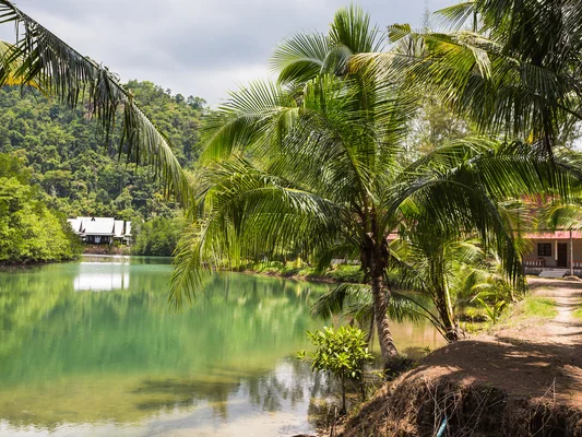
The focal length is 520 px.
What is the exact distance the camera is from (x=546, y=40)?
15.1 ft

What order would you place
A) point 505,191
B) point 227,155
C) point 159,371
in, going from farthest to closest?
point 159,371
point 227,155
point 505,191

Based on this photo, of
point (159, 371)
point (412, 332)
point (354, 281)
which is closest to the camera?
point (159, 371)

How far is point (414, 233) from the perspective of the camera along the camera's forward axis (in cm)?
677

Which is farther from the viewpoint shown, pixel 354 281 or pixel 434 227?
pixel 354 281

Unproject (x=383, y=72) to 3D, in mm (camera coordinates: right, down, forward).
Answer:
(1063, -1671, 6025)

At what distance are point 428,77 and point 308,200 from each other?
74.8 inches

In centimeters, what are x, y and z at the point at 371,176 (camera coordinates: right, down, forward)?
(98, -51, 638)

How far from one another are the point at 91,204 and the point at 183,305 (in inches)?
2222

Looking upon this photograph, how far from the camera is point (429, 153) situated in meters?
6.48

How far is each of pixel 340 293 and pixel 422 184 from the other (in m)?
2.55

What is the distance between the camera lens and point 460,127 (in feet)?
75.3

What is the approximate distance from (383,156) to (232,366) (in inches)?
200

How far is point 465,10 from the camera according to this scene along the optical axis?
6.89m

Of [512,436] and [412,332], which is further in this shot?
[412,332]

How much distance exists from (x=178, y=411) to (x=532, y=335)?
489 cm

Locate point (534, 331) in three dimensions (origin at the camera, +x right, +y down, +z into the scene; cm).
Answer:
(352, 164, 765)

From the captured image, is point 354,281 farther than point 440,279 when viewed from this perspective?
Yes

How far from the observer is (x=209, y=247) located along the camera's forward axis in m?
5.52

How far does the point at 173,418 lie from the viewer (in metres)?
6.65

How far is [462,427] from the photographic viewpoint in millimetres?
4109

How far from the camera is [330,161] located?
6.09 meters

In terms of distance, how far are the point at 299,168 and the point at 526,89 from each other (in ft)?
8.52
